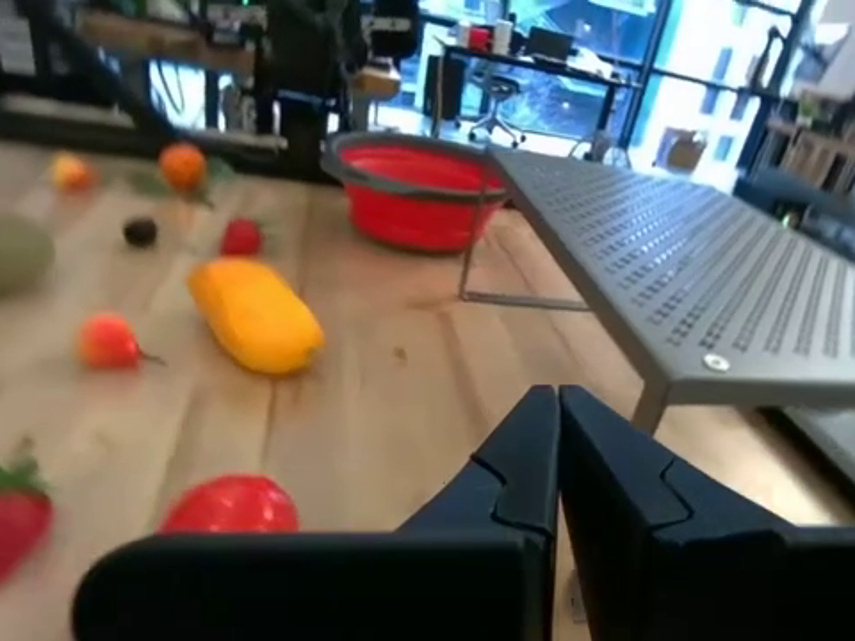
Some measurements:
Looking at the gripper camera image, is the orange fruit at (182, 159) wider than 20 millimeters?
1) No 2) Yes
2

hey, quick one: which side does the orange fruit at (182, 159) need to scoot toward to be centred horizontally in the picture?
1) right 2) left
1

Looking at the red toy strawberry at (0, 506), would the orange fruit at (182, 159) have to come closer to the camera or go farther from it to end up there?
1) farther 2) closer
2

Which vertical direction in the image is the red toy strawberry at (0, 506) from the orange fruit at (182, 159)? Pick up or down.
1) down 2) up
1

